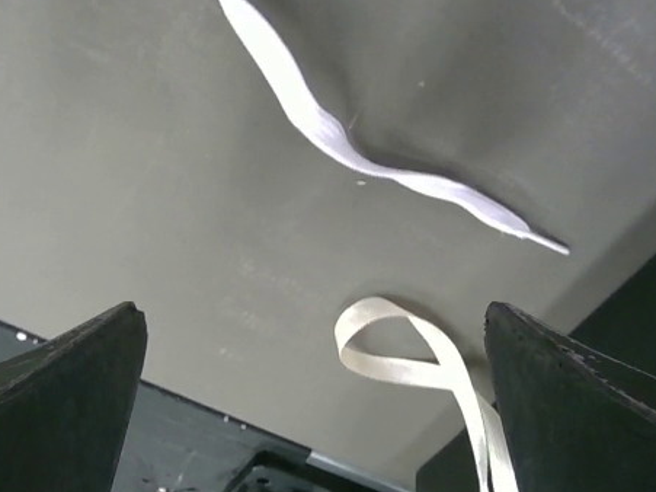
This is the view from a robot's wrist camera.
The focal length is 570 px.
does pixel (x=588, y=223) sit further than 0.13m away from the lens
yes
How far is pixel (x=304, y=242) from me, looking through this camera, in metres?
Pixel (x=304, y=242) sits about 0.210m away.
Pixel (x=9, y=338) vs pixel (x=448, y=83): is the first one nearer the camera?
no
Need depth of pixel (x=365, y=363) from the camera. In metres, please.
It's 0.242m away.
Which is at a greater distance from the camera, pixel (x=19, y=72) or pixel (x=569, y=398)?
Pixel (x=19, y=72), by depth.
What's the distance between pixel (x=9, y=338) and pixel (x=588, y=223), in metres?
0.250m or so.
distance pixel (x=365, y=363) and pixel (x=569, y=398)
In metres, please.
0.147m or so.
